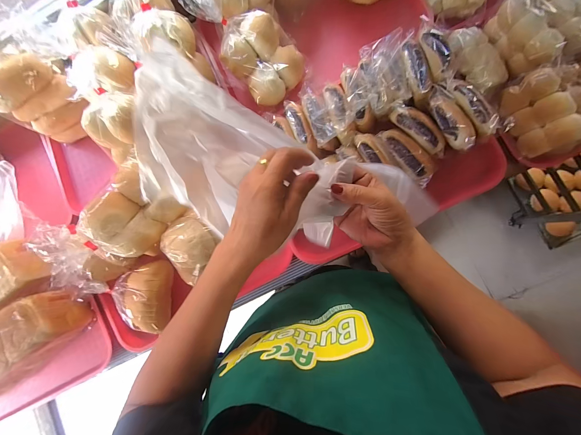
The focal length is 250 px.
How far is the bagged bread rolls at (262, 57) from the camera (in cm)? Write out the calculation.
Opposite edges: (229, 19), (291, 90)
True span ≈ 17.9 cm
Span in pixels = √((291 − 229)² + (90 − 19)²) = 94 px
Depth = focal length × true span / span in pixels = 250 × 17.9 / 94 = 47.6 cm
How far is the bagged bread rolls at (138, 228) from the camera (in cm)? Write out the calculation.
Opposite edges: (80, 215), (182, 215)
True span ≈ 16.1 cm
Span in pixels = 182 − 80 = 102 px
Depth = focal length × true span / span in pixels = 250 × 16.1 / 102 = 39.5 cm
